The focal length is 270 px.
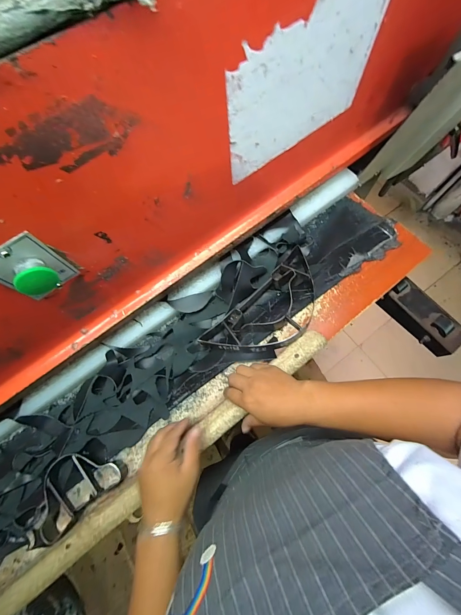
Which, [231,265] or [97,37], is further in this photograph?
[231,265]

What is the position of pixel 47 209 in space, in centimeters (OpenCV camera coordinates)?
(-17.7, -9.4, 26.0)

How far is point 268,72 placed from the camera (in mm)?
295

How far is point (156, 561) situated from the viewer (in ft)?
1.04

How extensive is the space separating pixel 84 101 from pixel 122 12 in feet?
0.21

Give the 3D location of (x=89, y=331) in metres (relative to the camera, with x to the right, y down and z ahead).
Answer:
(-0.234, 0.040, 0.447)

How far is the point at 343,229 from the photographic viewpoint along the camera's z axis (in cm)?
57.7

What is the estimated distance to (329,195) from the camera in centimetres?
58.1

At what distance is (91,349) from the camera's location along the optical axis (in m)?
0.47

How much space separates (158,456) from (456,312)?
1782mm

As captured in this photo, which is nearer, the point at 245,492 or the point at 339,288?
the point at 245,492

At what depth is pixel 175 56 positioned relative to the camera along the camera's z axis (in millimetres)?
225

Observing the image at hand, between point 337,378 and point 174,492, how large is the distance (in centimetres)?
130.5

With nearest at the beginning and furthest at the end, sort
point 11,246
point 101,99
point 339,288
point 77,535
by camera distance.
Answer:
point 101,99
point 11,246
point 77,535
point 339,288

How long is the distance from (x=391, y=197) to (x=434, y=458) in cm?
193.1

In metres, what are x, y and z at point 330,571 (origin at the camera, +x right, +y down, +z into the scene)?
(0.062, 0.165, 0.169)

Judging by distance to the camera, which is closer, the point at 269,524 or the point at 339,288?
the point at 269,524

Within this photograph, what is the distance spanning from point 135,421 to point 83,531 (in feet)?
0.51

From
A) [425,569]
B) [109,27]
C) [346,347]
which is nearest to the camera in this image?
[425,569]

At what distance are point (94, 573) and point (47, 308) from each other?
4.100 ft

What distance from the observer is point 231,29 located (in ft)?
0.78

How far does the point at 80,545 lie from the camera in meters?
0.38

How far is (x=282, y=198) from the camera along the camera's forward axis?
50.7cm
